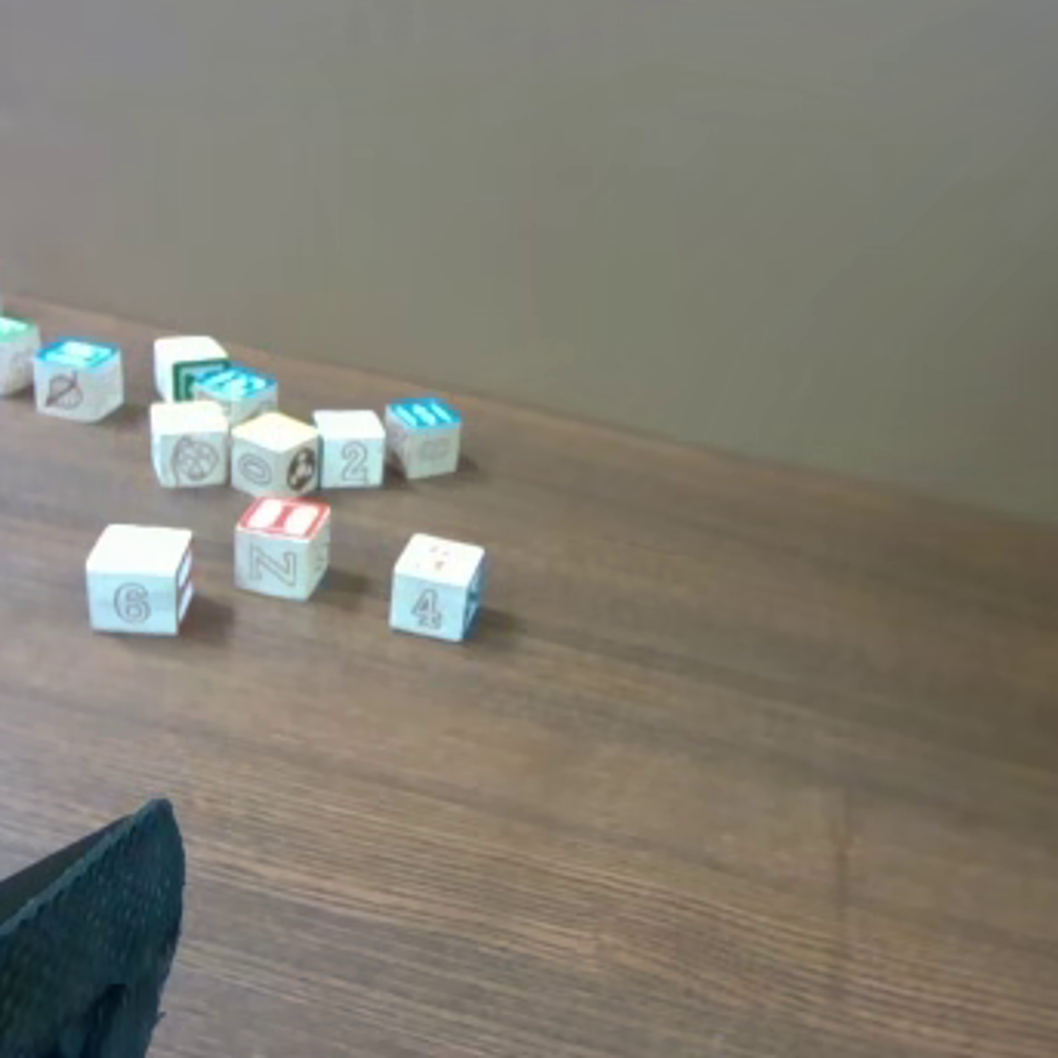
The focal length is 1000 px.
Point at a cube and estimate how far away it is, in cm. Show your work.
Location: (137, 562)
Endpoints: (140, 529), (140, 633)
Size in the image = 633 - 529 = 104 px
Real size: about 3.9 cm
Distance from the camera = focal length * real size / size in the image = 1000 * 3.9 / 104 = 37.5 cm
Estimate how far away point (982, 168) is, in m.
0.549
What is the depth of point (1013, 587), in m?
0.548
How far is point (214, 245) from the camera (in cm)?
60.8
